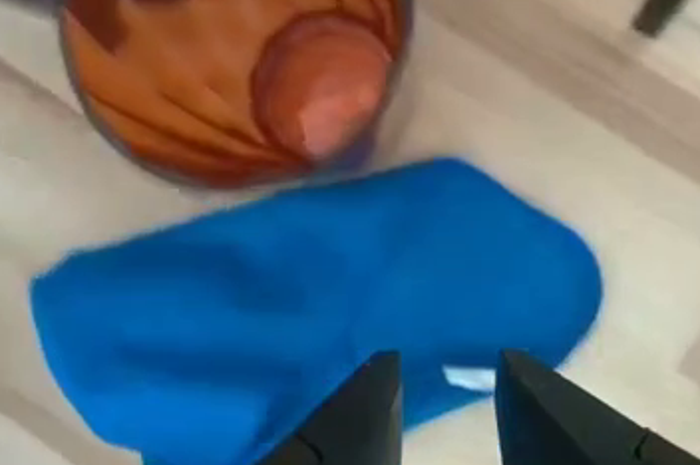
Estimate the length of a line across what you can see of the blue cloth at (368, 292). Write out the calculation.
Real span ≈ 19.8 cm
Edges: (75, 402), (557, 223)
Apparent span = √((557 - 75)² + (402 - 223)²) = 514 px
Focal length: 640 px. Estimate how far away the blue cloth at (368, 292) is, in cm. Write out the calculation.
Distance from the camera = focal length · real span / apparent span = 640 · 19.8 / 514 = 24.7 cm
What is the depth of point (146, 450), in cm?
25.6
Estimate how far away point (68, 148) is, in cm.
28.1
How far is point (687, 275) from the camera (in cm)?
25.2
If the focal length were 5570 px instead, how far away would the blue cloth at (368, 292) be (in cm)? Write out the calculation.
Distance from the camera = focal length · real span / apparent span = 5570 · 19.8 / 514 = 214.6 cm
